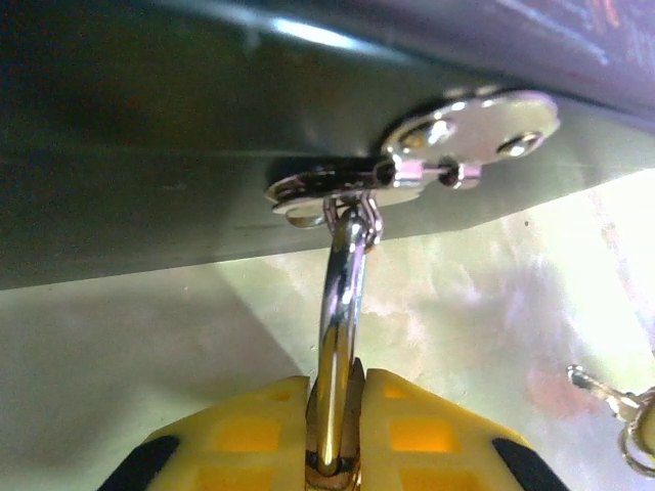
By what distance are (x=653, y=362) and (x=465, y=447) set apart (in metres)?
0.257

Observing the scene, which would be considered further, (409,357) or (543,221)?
(543,221)

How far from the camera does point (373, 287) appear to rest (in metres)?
0.131

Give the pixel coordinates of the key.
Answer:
(599, 392)

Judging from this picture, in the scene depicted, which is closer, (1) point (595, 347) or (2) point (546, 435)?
(2) point (546, 435)

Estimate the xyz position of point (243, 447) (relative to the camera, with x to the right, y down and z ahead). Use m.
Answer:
(-0.015, 0.036, 0.071)

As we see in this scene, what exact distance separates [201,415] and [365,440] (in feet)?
0.097

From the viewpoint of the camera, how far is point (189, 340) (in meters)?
0.094

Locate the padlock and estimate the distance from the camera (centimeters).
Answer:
(343,276), 6.8 centimeters

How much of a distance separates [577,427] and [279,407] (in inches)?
6.67

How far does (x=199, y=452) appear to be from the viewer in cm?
6.1

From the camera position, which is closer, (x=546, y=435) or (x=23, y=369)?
(x=23, y=369)

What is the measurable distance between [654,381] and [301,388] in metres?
0.258

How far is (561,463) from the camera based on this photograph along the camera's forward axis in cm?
16.6

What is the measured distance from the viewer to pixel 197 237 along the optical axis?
0.260 feet

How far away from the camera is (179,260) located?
0.297 ft

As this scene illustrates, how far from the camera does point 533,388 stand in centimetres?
16.8

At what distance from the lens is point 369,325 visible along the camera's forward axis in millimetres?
126

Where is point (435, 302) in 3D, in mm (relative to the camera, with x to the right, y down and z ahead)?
(39, 21, 146)
